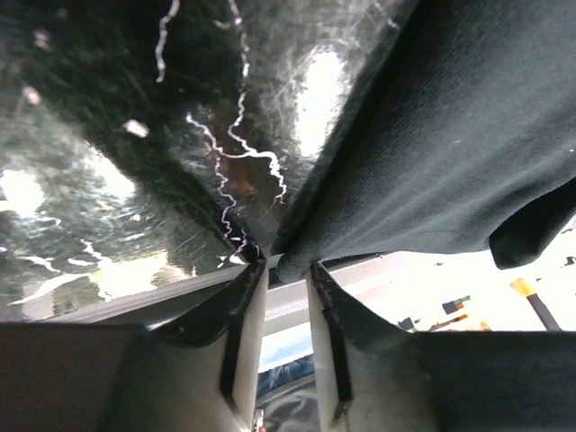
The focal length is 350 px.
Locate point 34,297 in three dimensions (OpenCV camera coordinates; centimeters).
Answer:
(-7.6, 2.3, 10.3)

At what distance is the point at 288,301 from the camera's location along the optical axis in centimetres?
20.8

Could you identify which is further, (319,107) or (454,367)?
(319,107)

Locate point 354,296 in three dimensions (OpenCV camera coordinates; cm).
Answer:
(1.8, 2.1, 9.7)

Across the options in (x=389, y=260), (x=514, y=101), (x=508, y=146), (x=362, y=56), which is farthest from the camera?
(x=389, y=260)

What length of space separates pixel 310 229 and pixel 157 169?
6.1 centimetres

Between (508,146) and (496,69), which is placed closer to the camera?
(496,69)

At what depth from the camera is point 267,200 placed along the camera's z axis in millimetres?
99

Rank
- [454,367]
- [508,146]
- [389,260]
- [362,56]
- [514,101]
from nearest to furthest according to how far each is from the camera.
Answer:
[454,367]
[362,56]
[514,101]
[508,146]
[389,260]

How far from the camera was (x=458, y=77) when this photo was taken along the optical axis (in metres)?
0.069

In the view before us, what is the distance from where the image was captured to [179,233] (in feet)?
0.324

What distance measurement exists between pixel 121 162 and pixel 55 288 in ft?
0.196

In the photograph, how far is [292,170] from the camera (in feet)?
0.295

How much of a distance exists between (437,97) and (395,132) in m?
0.012

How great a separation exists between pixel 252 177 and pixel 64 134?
41mm

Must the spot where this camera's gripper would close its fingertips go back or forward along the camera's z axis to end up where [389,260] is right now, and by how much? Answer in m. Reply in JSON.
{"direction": "forward", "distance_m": 0.055}

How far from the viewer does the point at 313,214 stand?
0.117 metres

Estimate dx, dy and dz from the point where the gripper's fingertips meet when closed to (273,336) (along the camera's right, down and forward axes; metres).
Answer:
(-0.012, 0.080, 0.147)

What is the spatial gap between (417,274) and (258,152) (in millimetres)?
228

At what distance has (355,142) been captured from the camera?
0.088m

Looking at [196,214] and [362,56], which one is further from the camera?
[196,214]

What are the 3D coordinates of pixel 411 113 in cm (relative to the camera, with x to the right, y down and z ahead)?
(2.6, -2.3, 7.5)

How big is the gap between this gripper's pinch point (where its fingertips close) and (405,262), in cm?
10.7

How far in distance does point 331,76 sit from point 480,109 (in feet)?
0.128

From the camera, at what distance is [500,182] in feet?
0.414

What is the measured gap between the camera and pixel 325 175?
9.8 cm

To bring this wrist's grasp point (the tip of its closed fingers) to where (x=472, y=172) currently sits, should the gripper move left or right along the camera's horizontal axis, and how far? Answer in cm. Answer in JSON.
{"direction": "right", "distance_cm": 6.2}
